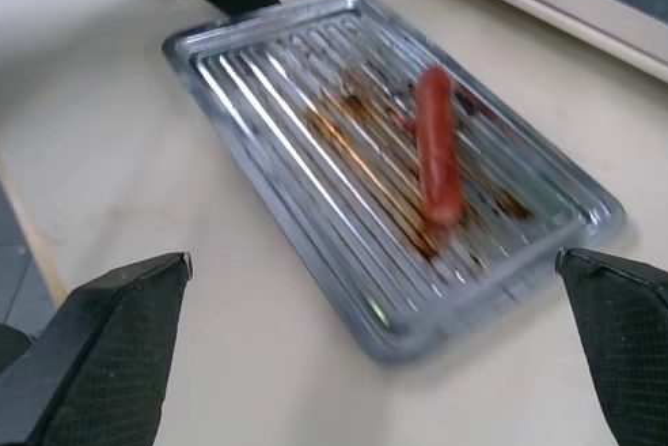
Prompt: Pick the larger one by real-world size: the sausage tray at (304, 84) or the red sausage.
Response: The sausage tray

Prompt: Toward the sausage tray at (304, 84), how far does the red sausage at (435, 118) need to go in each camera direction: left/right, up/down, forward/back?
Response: Left: 6.8 cm, then up: 2.6 cm, then forward: 3.7 cm

